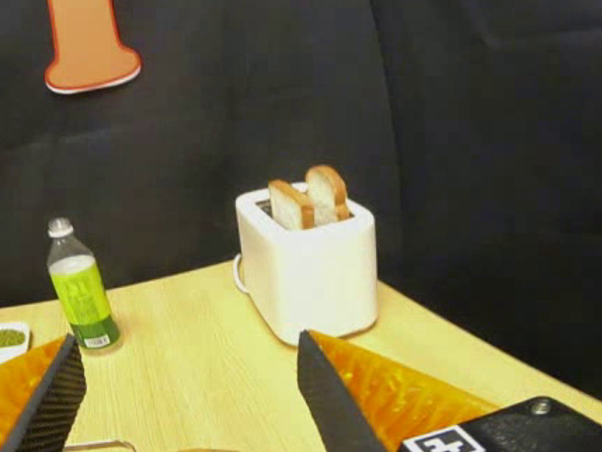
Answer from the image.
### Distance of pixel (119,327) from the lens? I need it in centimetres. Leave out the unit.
60.6

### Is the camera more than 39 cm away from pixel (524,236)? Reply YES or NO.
YES

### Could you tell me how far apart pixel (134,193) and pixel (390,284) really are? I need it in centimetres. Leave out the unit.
63.9

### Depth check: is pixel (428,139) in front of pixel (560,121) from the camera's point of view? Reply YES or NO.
NO

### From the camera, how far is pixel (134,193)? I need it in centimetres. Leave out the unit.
75.0

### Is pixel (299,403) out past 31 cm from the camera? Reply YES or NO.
YES

